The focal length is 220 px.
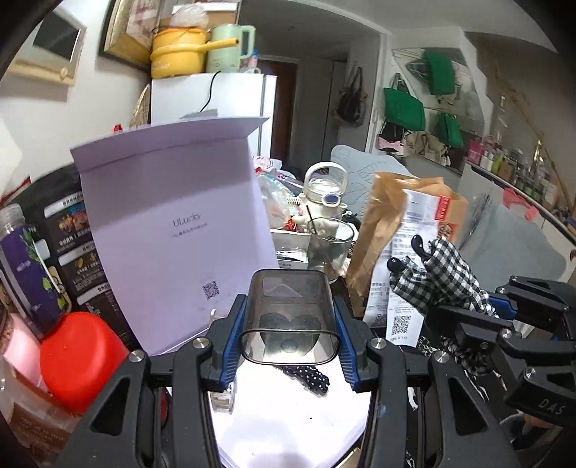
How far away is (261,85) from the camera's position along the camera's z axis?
0.723 metres

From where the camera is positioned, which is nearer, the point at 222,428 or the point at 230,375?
the point at 230,375

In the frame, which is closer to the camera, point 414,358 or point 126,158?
point 414,358

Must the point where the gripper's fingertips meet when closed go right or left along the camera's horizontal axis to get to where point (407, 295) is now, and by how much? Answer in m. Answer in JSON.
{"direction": "right", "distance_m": 0.064}

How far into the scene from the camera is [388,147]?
1.616 m

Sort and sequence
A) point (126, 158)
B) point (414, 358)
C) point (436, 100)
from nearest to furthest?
point (414, 358) → point (126, 158) → point (436, 100)

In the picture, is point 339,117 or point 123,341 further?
point 339,117

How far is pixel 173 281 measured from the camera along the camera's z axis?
0.735ft

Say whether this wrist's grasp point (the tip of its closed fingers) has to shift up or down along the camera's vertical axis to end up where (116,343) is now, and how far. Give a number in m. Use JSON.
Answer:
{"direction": "down", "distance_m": 0.053}

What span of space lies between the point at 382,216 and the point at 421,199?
0.213 feet

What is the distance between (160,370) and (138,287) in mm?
175

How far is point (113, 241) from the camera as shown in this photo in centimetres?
17.6

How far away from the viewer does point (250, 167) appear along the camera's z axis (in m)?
0.286

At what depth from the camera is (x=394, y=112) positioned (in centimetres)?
139.7

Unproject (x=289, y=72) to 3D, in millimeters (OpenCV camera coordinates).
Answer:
(48, -2871, 2885)

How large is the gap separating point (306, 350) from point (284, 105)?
155.82 inches

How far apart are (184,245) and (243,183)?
11.1cm

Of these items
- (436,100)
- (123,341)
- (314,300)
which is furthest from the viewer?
(436,100)

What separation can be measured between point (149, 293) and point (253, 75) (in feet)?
2.860

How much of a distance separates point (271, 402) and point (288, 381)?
1.52 inches

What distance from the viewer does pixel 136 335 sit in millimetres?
192

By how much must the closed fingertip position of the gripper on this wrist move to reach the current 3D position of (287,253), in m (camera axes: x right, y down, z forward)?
(0.001, -0.018, 0.246)

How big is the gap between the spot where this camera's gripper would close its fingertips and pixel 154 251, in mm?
165

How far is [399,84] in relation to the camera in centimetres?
138.1

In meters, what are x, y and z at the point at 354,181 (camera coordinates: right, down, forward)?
(0.247, -0.227, 0.767)

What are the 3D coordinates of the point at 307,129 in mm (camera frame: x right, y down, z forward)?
(322, -1822, 3197)

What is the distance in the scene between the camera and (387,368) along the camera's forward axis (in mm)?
62
